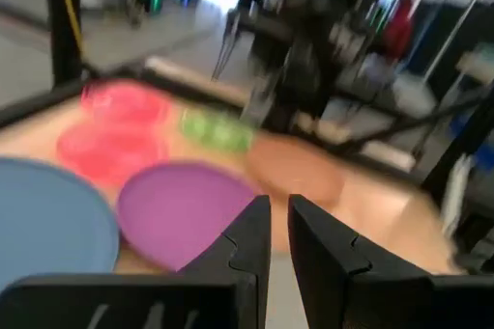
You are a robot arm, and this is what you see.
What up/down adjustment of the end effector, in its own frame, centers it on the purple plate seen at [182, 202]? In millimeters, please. 146 millimeters down.
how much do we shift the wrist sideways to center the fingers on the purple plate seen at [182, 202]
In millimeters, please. 101 millimeters to the left.
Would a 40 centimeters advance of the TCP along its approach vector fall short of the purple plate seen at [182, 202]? No.
